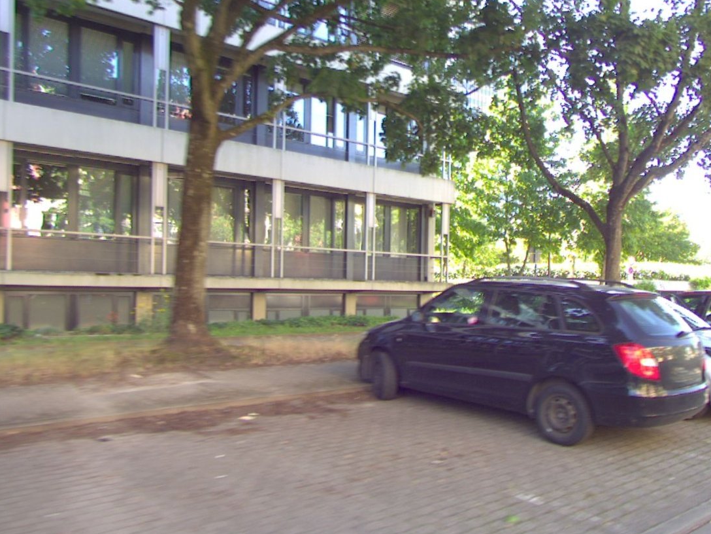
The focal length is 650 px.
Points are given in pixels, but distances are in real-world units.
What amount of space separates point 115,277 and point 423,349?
37.8 ft

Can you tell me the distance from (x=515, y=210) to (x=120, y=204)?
54.6ft

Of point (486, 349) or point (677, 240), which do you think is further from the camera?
point (677, 240)

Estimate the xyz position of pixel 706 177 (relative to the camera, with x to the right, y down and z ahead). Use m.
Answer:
(10.37, -2.55, 19.05)

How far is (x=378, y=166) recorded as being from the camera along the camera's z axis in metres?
22.3

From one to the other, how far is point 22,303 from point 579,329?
1477cm

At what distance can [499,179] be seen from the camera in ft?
89.7

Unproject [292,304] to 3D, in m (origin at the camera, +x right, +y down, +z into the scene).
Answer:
(-2.08, 1.19, 21.47)

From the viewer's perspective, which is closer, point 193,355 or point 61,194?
point 193,355

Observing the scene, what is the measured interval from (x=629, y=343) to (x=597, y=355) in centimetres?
29

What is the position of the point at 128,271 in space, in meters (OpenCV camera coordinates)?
(-5.90, 0.11, 17.02)

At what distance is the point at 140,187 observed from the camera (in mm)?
18323

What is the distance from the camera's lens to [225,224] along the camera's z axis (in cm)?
2051

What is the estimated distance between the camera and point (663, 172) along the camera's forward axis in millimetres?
16586

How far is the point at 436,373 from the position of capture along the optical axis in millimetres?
7135

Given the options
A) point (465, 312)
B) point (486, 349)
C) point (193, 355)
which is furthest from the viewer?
point (193, 355)

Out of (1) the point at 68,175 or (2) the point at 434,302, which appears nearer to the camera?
(2) the point at 434,302

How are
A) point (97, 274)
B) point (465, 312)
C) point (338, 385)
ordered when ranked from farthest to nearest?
point (97, 274) > point (338, 385) > point (465, 312)

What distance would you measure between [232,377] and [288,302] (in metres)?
13.3

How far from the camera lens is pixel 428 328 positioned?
23.9 feet

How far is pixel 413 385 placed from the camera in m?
7.58

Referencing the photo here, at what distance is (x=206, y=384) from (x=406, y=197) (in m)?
17.9

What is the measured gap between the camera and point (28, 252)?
1655 cm
